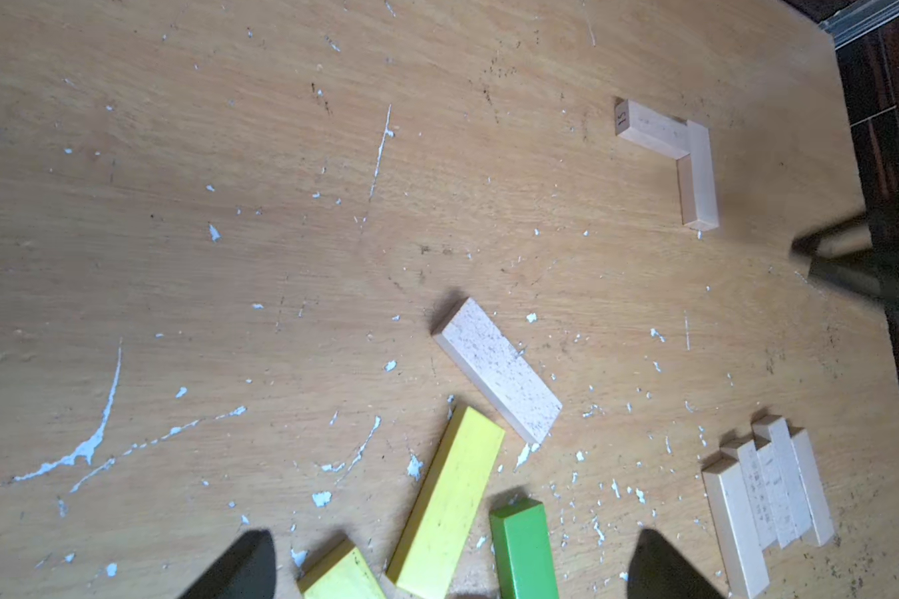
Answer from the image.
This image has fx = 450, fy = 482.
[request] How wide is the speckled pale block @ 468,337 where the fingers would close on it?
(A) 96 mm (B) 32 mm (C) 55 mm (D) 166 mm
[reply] B
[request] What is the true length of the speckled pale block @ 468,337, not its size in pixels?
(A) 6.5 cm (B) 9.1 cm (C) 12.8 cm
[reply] B
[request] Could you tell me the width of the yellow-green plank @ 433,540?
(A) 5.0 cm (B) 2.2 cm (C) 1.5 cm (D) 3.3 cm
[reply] D
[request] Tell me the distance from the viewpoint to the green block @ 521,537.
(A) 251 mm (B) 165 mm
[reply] A
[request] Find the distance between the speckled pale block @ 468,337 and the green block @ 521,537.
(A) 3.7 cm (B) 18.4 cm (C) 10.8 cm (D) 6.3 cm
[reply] C
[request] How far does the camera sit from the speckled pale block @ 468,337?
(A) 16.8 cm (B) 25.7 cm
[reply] B
